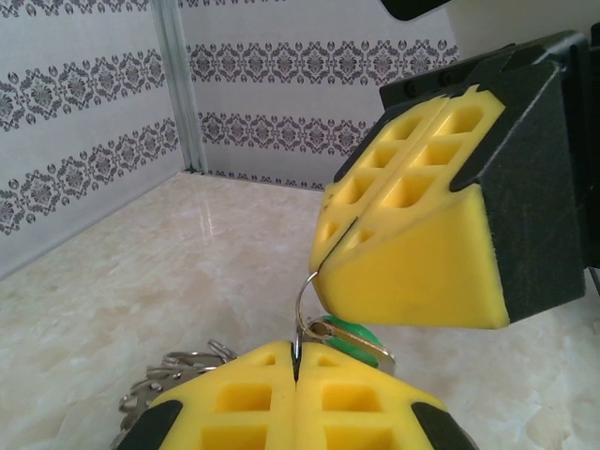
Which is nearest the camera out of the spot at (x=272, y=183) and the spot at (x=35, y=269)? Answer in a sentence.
Of the spot at (x=272, y=183) and the spot at (x=35, y=269), the lower depth value goes to the spot at (x=35, y=269).
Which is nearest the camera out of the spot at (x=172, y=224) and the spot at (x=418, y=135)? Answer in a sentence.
Of the spot at (x=172, y=224) and the spot at (x=418, y=135), the lower depth value goes to the spot at (x=418, y=135).
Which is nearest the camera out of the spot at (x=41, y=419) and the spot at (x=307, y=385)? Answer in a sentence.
Of the spot at (x=41, y=419) and the spot at (x=307, y=385), the lower depth value goes to the spot at (x=307, y=385).
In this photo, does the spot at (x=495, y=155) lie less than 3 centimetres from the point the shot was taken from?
No.
